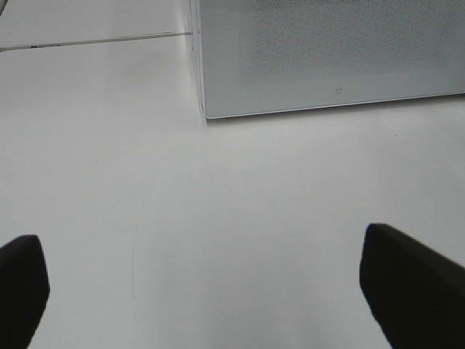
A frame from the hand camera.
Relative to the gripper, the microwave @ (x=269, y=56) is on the right.
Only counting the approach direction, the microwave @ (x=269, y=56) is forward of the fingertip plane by 38.2 centimeters.
